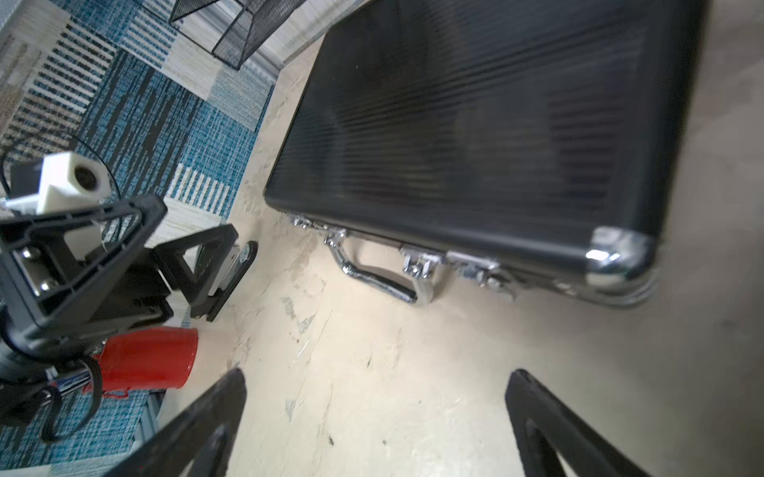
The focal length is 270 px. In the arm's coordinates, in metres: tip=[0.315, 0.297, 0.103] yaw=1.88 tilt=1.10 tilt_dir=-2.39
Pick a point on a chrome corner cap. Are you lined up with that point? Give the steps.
Chrome corner cap: at (622, 251)
Where the gripper would land if it went straight down: (481, 388)
Gap right in the image ≈ 0.077 m
Gap up in the image ≈ 0.036 m
Image right, in the arm's axes = (cos(yaw), sin(yaw)) = (cos(1.88), sin(1.88)) = (-0.304, 0.953)
Image up, in the arm's axes = (-sin(yaw), cos(yaw)) = (-0.953, -0.304)
Move = gap right × image right + gap up × image up = 0.077 × (-0.304, 0.953) + 0.036 × (-0.953, -0.304) = (-0.058, 0.062) m
Goal = tip + move = (0.315, 0.297) + (-0.058, 0.062) = (0.257, 0.359) m
Length of the move = √((-0.058)² + 0.062²) = 0.085 m
Lined up (within 0.02 m)? 0.085 ≥ 0.02, so no
